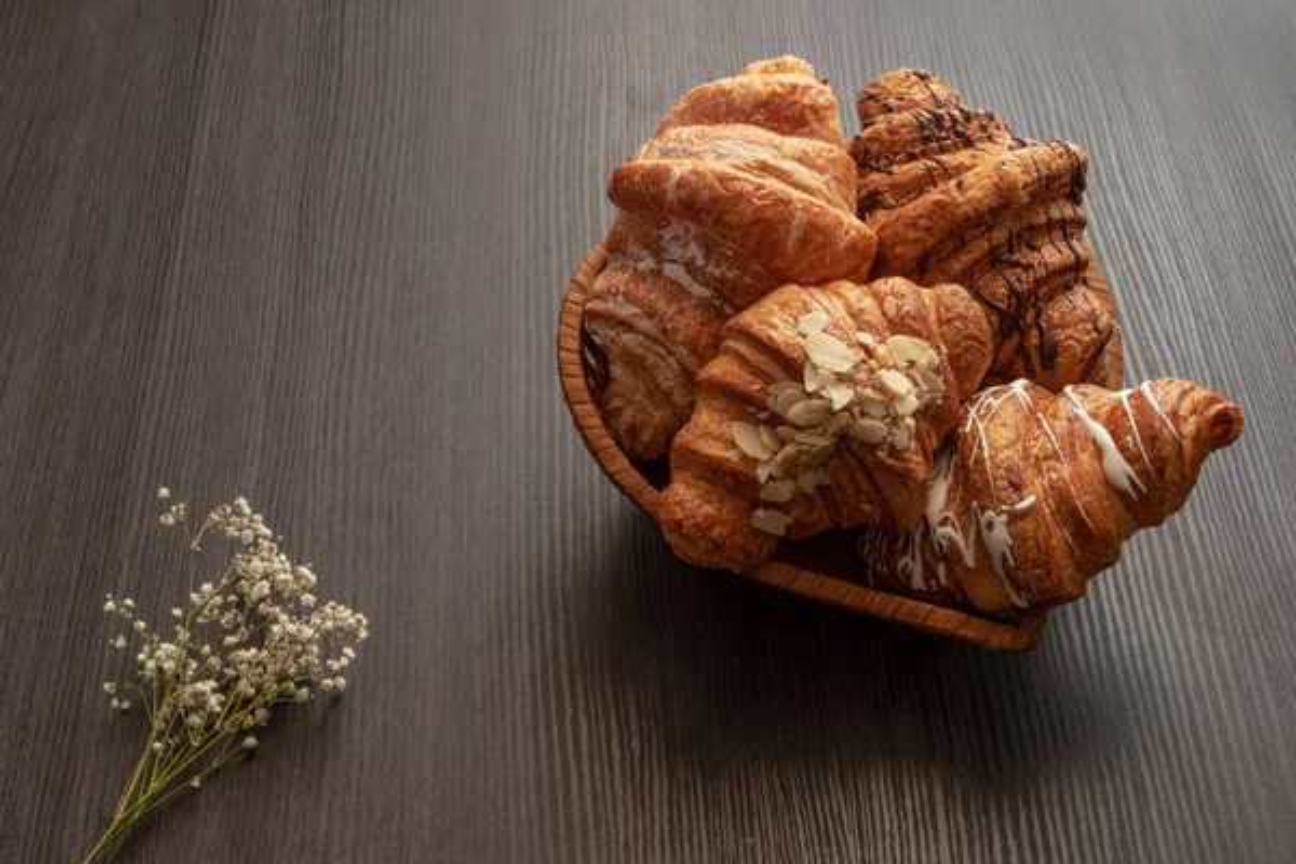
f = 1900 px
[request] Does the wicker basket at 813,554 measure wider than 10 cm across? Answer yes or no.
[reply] Yes.
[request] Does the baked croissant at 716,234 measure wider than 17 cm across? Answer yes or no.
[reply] No.
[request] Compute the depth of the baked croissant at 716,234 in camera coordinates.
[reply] 69.3 cm.
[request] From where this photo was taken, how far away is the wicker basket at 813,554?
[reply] 72.9 cm.
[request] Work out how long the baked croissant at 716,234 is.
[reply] 15.2 cm.
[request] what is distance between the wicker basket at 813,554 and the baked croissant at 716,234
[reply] 13.0 cm.
